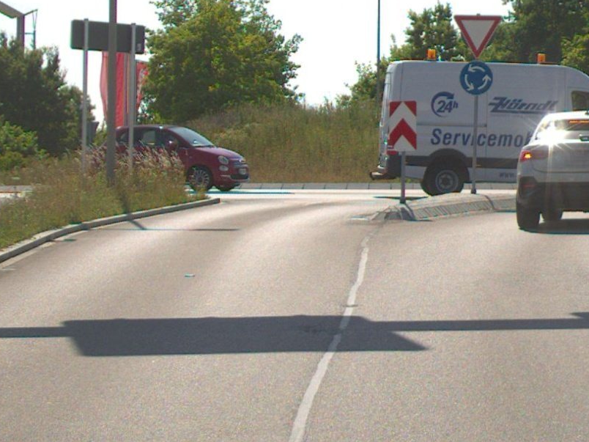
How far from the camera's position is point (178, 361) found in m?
16.0

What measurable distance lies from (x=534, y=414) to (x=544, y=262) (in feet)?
40.0

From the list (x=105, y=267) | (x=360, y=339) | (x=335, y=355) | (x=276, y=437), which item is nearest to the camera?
(x=276, y=437)

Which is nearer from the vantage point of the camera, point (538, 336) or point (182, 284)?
point (538, 336)

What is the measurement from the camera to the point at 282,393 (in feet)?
46.4

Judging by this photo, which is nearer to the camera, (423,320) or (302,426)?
(302,426)

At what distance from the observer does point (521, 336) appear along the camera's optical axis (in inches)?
688

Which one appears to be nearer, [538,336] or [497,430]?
[497,430]

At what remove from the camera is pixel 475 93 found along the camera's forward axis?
158 feet

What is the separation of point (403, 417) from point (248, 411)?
90cm

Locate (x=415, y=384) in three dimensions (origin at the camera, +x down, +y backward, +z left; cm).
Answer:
(94, -1453, -70)

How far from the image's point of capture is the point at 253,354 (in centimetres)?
1645

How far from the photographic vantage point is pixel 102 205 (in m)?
34.6

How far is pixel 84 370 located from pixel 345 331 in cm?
305

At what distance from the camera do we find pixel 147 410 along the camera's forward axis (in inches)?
526

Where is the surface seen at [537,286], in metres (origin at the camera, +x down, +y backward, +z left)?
(0.58, -22.18, -2.15)

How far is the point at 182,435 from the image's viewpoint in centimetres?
1245

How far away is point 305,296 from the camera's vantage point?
21243mm

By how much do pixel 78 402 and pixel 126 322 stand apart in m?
5.33

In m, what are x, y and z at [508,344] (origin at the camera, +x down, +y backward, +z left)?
(0.83, -16.91, -1.44)

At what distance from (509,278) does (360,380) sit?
8.50 m

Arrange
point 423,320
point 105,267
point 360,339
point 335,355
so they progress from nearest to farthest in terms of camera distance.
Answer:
point 335,355, point 360,339, point 423,320, point 105,267

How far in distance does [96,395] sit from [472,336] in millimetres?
4117
